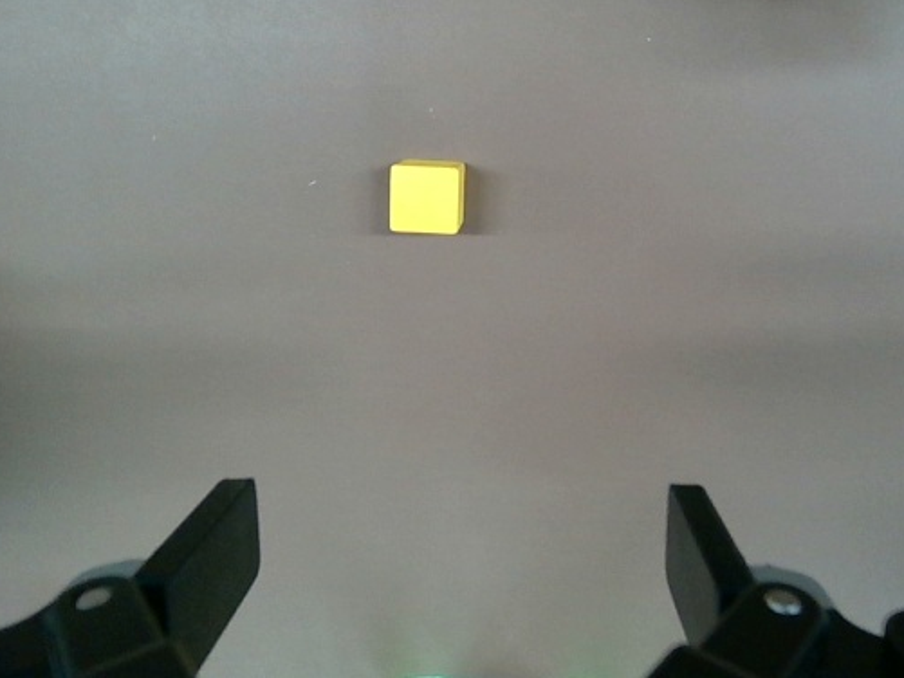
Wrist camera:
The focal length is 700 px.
> Does the yellow block appear on the left or right relative to the tool tip? Answer in a sentence.
It's left for the yellow block.
> What is the depth value of the yellow block? (Unit: millimeters) Answer in a sentence.
I'd estimate 511 mm.
> For the gripper to line up with the yellow block, what vertical move in the gripper frame is needed? (Unit: millimeters) Tell me briefly.
61 mm up in the wrist view.
